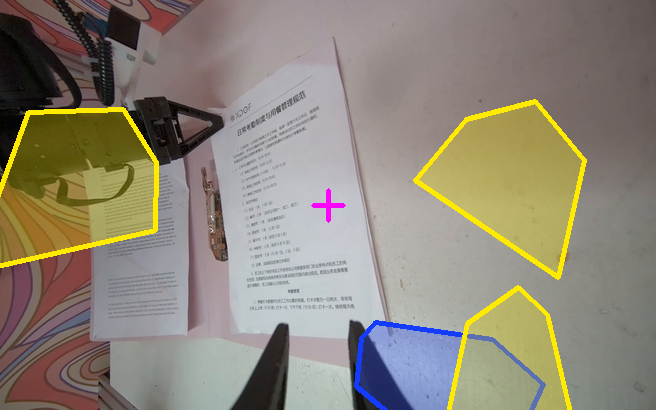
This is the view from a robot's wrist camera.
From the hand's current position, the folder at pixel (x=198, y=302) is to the left.
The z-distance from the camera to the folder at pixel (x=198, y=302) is 37.4 cm.
